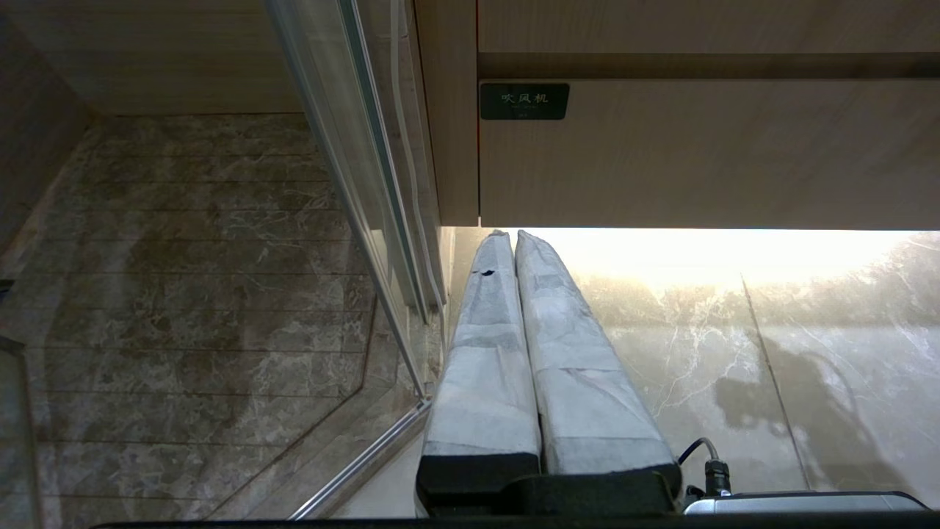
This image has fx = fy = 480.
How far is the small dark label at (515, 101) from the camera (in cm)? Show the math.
True span ≈ 9.3 cm
Opposite edges: (479, 101), (567, 101)
Apparent span = 567 - 479 = 88 px
Distance from the camera = focal length · true span / apparent span = 480 · 9.3 / 88 = 50.7 cm
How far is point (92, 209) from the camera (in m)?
0.94
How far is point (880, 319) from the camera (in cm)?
79.2
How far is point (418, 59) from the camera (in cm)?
46.0
